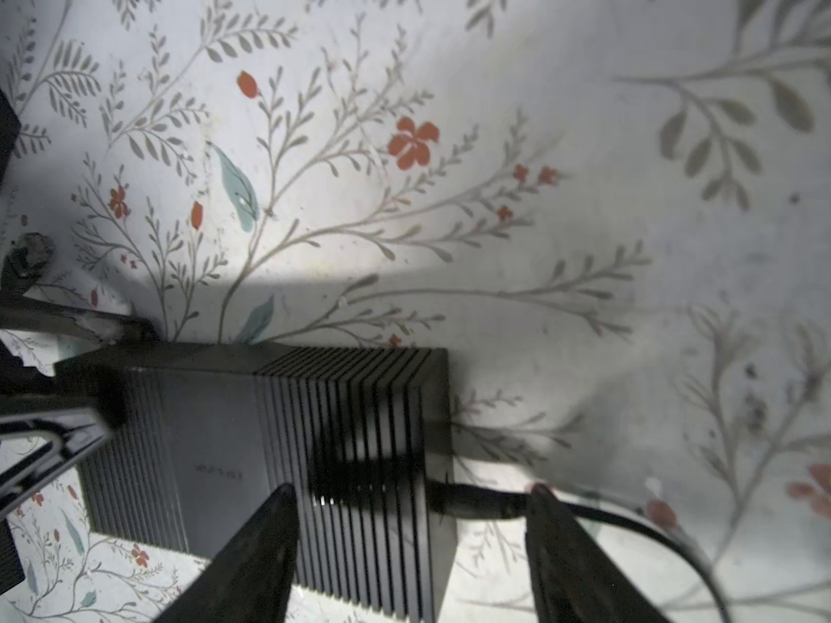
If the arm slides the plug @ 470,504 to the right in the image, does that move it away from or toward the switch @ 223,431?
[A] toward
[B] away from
[B] away from
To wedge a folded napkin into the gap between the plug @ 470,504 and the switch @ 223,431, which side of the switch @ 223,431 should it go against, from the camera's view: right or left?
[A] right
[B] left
[A] right
